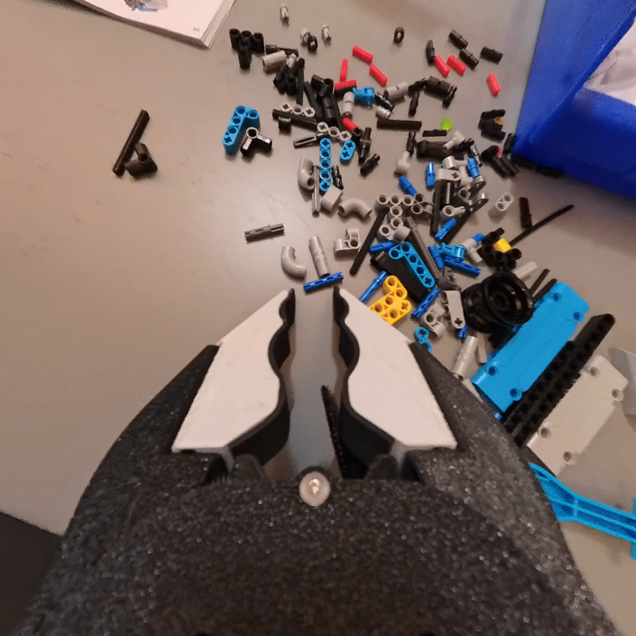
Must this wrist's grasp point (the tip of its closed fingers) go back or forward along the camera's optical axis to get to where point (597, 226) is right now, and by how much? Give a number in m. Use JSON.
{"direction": "forward", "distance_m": 0.031}

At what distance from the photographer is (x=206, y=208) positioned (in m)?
0.163

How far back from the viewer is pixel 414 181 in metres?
0.180

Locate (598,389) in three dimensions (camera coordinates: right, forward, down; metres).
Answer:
(0.159, 0.151, 0.040)

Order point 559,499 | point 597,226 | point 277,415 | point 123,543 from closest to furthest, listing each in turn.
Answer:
point 123,543 → point 277,415 → point 559,499 → point 597,226

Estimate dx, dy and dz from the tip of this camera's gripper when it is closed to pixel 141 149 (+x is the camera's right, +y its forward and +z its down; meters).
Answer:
(-0.104, 0.006, -0.085)

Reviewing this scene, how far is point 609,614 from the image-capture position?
5.27 inches

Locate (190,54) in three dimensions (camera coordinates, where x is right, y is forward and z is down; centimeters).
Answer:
(-8.9, 18.5, -18.3)

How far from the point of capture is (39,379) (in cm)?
13.6

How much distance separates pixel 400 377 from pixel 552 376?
0.129 meters

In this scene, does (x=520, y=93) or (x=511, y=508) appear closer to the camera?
(x=511, y=508)

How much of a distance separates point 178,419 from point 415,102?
0.775 feet

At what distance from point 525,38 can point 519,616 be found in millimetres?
351

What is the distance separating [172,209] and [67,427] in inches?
5.08

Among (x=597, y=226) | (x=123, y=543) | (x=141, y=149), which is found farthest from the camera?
(x=597, y=226)

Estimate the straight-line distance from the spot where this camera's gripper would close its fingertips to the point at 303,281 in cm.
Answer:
1.2

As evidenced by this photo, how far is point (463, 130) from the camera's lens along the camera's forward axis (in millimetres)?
191

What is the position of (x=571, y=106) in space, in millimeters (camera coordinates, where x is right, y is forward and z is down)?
(131, 138, -109)

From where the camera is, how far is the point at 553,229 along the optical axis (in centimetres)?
18.0

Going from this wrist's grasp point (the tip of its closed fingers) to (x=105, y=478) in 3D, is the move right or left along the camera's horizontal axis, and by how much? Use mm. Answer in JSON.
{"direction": "left", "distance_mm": 44}

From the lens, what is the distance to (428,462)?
6.0cm

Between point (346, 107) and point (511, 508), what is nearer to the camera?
point (511, 508)

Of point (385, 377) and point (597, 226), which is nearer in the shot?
point (385, 377)

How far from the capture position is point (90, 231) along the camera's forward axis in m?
0.154

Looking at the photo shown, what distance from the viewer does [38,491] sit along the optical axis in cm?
12.6

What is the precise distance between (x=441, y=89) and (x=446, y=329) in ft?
0.572

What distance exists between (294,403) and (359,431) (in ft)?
0.260
